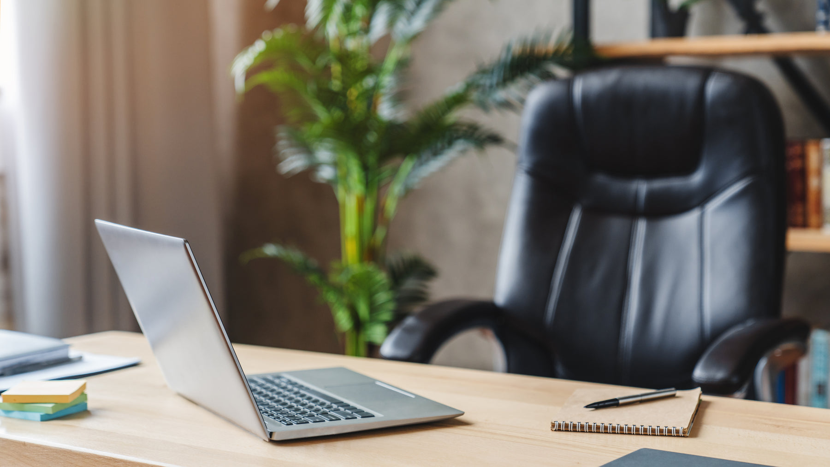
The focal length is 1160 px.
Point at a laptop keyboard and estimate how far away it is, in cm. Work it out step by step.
Location: (299, 402)
Endpoints: (251, 391), (373, 416)
Span in pixels = sqrt((373 - 251)^2 + (416 - 391)^2) = 125 px
Real span ≈ 13.9 cm
Depth = focal length * real span / span in pixels = 1160 * 13.9 / 125 = 129.0 cm
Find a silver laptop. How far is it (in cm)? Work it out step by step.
Location: (217, 364)
Endpoints: (95, 225), (454, 416)
Span in pixels = sqrt((454 - 95)^2 + (416 - 225)^2) = 407 px
Real span ≈ 44.5 cm
Depth = focal length * real span / span in pixels = 1160 * 44.5 / 407 = 126.8 cm
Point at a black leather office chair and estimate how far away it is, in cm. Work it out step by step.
Location: (637, 235)
Endpoints: (507, 368), (773, 99)
Span in pixels = sqrt((773 - 507)^2 + (368 - 99)^2) = 378 px
Real span ≈ 63.3 cm
Depth = focal length * real span / span in pixels = 1160 * 63.3 / 378 = 194.3 cm
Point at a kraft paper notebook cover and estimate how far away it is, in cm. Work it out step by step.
Location: (628, 416)
Endpoints: (554, 417), (696, 412)
Span in pixels = sqrt((696 - 554)^2 + (417 - 412)^2) = 142 px
Real span ≈ 15.4 cm
Depth = focal length * real span / span in pixels = 1160 * 15.4 / 142 = 125.8 cm
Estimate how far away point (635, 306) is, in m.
1.936
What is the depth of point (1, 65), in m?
2.452
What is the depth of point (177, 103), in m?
2.867
